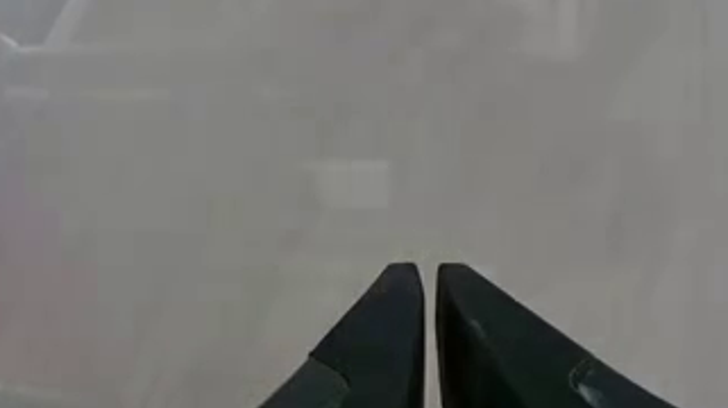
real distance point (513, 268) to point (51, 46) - 167 mm
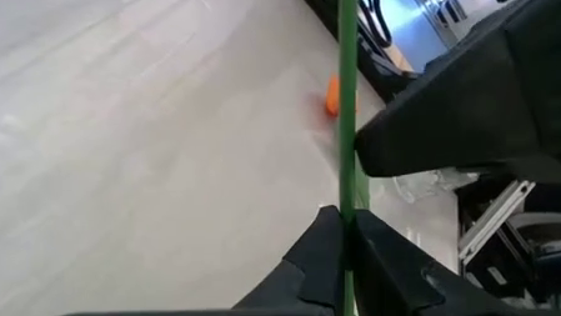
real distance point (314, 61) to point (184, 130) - 214 mm
